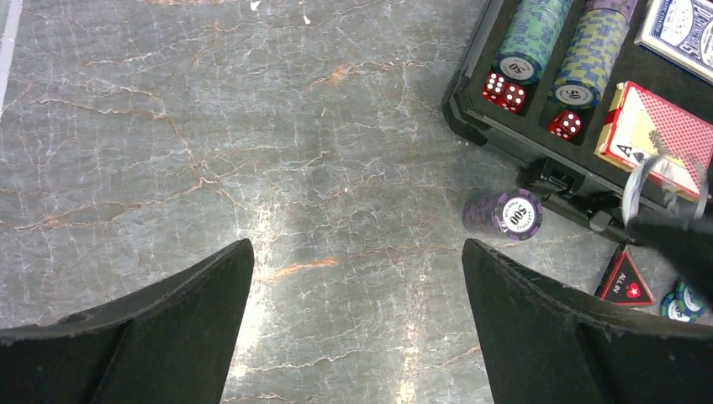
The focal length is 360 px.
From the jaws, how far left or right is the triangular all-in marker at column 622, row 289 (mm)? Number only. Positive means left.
-254
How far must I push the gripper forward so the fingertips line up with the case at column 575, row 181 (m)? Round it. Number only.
0.11
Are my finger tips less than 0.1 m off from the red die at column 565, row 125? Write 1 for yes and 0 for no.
0
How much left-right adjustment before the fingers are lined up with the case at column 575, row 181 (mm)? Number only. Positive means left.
-170
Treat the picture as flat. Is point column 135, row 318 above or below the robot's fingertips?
below
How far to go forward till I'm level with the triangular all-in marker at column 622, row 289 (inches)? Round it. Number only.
3
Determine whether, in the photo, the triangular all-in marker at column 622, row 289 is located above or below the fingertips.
below
